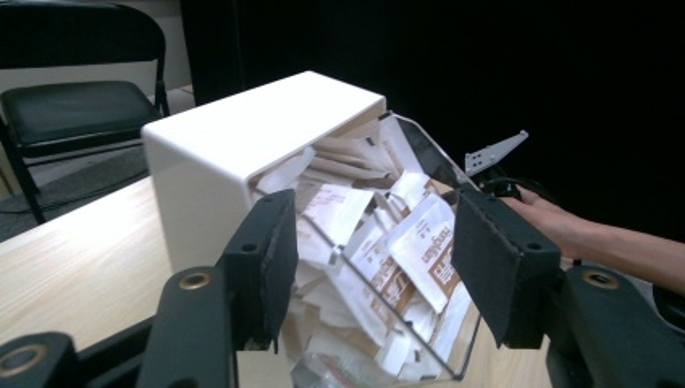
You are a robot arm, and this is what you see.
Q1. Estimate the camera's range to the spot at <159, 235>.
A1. 44 cm

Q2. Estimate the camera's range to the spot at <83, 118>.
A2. 107 cm

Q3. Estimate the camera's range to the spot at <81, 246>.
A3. 41 cm

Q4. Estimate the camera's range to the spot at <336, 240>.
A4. 17 cm

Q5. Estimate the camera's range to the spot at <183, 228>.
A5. 19 cm

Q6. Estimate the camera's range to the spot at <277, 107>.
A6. 20 cm

